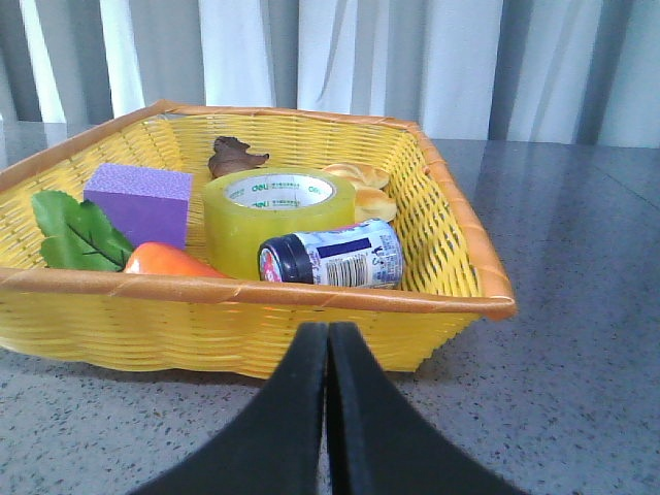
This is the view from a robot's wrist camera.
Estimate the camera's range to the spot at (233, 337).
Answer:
Approximately 240 mm.
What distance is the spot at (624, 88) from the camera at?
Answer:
Approximately 730 mm.
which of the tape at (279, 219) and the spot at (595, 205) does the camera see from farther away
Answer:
The spot at (595, 205).
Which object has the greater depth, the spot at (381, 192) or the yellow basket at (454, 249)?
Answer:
The spot at (381, 192).
